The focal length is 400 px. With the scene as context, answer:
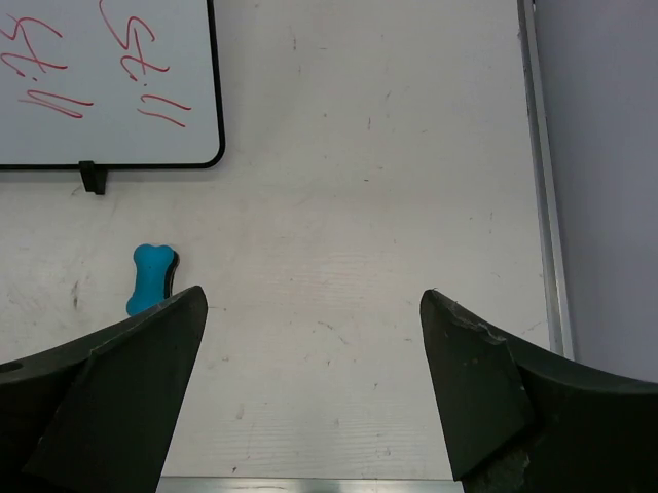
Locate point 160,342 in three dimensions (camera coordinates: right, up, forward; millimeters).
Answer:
(-47, -25, 112)

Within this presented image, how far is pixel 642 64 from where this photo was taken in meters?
0.371

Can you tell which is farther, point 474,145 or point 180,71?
point 474,145

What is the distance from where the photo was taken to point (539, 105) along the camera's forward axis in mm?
482

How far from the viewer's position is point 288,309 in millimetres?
408

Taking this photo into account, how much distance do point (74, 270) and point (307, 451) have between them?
294mm

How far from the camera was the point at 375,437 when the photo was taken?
38.7 centimetres

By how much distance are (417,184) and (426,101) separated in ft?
0.346

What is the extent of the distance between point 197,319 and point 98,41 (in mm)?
340

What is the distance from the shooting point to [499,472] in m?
0.083

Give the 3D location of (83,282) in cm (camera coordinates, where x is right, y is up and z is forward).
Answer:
(-24.8, -3.1, 40.3)

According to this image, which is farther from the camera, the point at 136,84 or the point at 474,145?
the point at 474,145

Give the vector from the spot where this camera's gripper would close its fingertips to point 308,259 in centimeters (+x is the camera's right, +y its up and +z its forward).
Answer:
(-1.5, 1.0, 27.1)

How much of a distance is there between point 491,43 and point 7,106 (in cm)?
52.9

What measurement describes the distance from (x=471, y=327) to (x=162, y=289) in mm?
346

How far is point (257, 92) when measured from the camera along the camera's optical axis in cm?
45.8

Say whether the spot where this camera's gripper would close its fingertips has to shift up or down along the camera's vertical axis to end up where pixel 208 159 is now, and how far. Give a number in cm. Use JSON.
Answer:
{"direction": "up", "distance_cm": 11.0}

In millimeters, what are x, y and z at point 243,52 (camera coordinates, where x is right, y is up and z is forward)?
(-101, 234, 468)

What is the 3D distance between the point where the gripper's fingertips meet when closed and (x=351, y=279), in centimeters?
27.1

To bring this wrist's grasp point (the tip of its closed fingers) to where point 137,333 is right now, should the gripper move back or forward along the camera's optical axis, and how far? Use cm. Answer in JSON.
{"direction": "back", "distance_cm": 5.0}

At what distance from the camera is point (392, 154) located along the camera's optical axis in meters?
0.451

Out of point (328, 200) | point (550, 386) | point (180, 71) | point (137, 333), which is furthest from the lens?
point (328, 200)

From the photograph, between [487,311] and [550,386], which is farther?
[487,311]

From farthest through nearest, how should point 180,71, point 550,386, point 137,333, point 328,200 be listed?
point 328,200 > point 180,71 > point 137,333 > point 550,386

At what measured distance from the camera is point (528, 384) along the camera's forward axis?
70mm

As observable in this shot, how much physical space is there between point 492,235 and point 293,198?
0.723 feet

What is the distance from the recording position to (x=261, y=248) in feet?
1.379
